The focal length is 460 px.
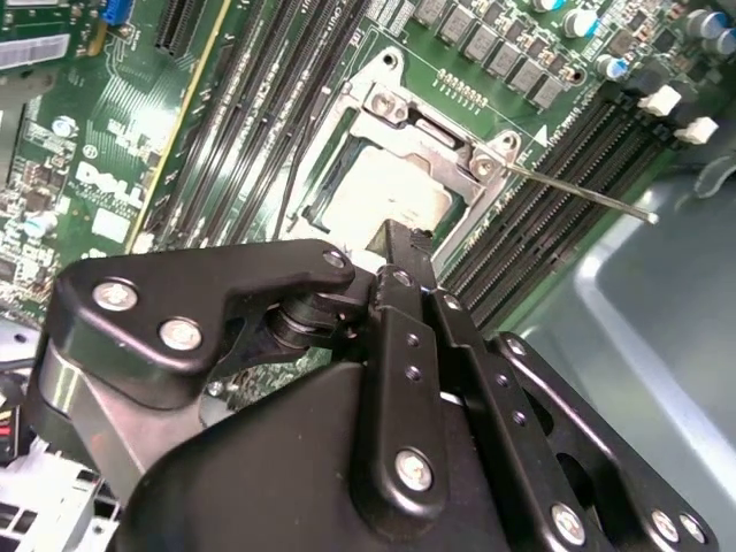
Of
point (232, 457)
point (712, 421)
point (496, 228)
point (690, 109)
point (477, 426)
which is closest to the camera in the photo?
point (232, 457)

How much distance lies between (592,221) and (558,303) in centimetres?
4.0

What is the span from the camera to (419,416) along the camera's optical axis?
7.4cm

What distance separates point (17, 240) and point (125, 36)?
10.4cm

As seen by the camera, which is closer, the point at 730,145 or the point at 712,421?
the point at 712,421

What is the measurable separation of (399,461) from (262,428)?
20 millimetres

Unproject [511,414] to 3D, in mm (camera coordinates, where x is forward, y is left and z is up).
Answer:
(85, -27, -26)

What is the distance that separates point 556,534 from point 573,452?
0.041 metres

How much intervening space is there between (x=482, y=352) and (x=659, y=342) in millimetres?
97

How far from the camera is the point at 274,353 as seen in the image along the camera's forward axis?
4.17 inches

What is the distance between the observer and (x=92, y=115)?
0.553 ft

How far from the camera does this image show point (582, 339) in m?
0.188

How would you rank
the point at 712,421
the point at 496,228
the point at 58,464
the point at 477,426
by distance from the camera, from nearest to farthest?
the point at 477,426, the point at 712,421, the point at 496,228, the point at 58,464

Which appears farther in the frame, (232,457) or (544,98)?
(544,98)

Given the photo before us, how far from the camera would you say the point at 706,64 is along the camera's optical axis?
165 millimetres

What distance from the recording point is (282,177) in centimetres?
18.1

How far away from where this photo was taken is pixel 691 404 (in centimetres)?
14.0

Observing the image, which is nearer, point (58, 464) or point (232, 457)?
point (232, 457)

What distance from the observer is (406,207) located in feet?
0.601

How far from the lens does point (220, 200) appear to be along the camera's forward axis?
0.608 ft

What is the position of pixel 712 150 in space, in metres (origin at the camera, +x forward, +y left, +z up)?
(0.172, -0.132, 0.047)

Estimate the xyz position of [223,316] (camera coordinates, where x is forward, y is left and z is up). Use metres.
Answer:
(0.078, 0.025, -0.007)

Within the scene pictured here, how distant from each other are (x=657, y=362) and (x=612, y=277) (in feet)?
0.152
